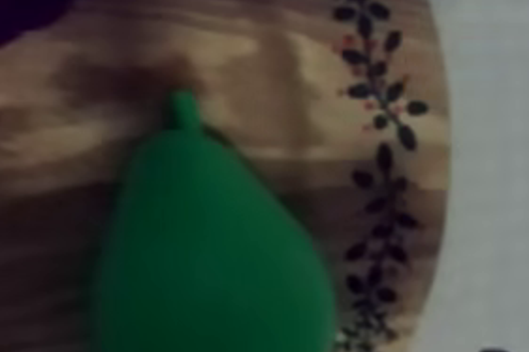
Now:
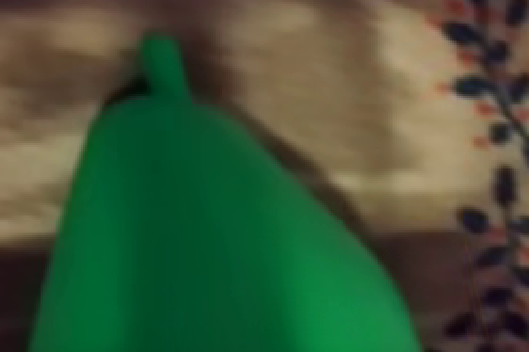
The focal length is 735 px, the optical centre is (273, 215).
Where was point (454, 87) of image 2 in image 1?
[348, 92]
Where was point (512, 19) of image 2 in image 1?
[389, 47]
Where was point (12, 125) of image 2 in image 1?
[59, 113]
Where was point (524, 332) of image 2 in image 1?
[403, 258]
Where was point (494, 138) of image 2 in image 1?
[376, 125]
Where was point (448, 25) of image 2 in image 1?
[345, 51]
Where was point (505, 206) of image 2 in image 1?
[385, 170]
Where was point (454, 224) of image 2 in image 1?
[349, 182]
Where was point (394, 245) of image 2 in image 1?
[305, 196]
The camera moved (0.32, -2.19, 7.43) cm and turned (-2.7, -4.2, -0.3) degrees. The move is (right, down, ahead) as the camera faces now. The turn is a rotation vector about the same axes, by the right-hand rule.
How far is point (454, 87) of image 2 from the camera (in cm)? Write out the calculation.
Match in image 1: (348, 92)
Lens distortion: too large to triangulate
Depth ≈ 14.1 cm
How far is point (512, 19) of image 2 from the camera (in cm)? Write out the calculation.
Match in image 1: (389, 47)
Lens distortion: too large to triangulate
Depth ≈ 13.9 cm
